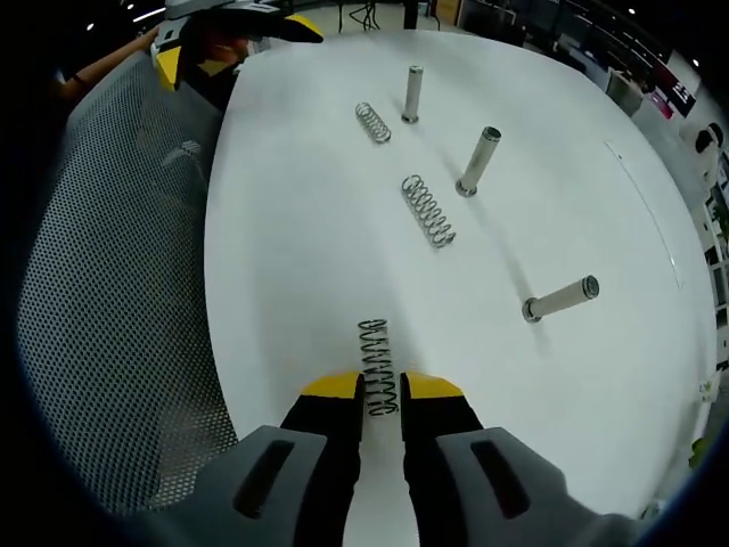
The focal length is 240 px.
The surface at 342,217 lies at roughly 16 centimetres from the camera.
